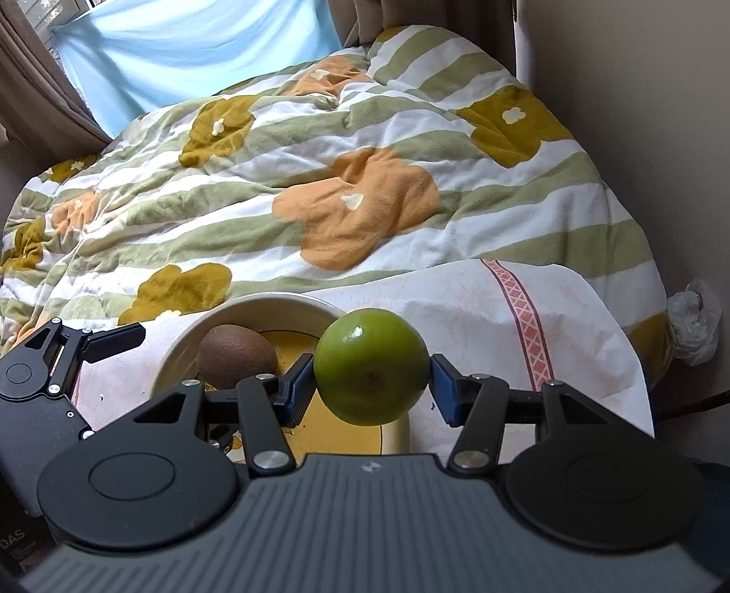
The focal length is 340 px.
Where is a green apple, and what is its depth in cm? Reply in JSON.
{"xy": [371, 359], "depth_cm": 11.9}
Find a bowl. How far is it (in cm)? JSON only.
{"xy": [269, 314], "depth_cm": 24.3}
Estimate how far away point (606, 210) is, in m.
0.415
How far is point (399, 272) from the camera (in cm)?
49.0
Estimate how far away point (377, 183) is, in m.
0.560
